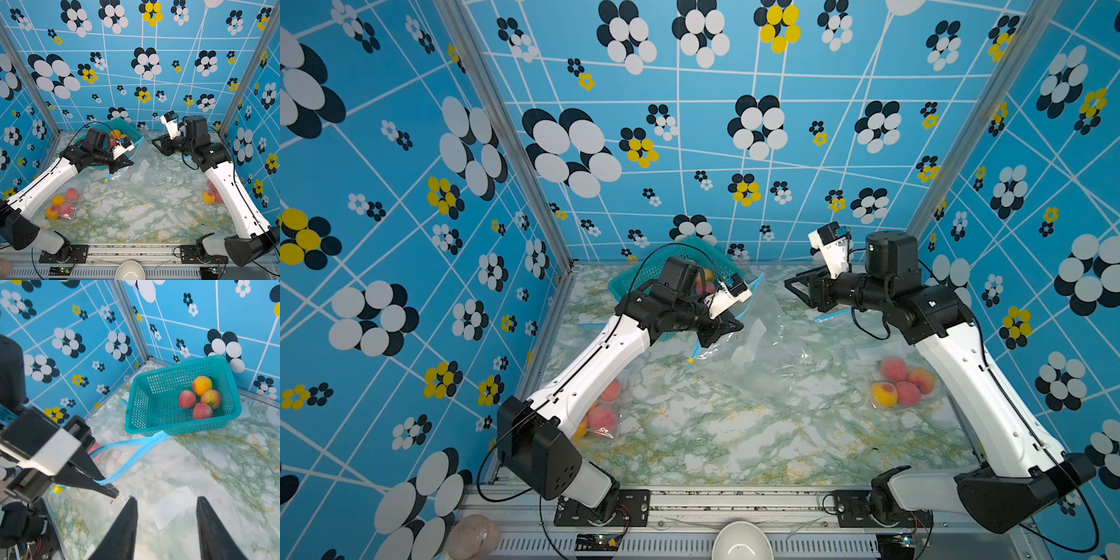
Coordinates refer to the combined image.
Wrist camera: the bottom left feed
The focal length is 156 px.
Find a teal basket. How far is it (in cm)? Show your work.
Pixel: (182, 429)
Edge pixels: (127, 406), (237, 389)
Apparent span = sqrt((237 - 127)^2 + (406 - 389)^2) = 111 px
True span: about 34.8 cm
Distance = focal length * true span / apparent span = 156 * 34.8 / 111 = 48.9 cm
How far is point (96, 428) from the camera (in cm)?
65.7
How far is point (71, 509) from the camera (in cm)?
49.0
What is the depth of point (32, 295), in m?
0.494
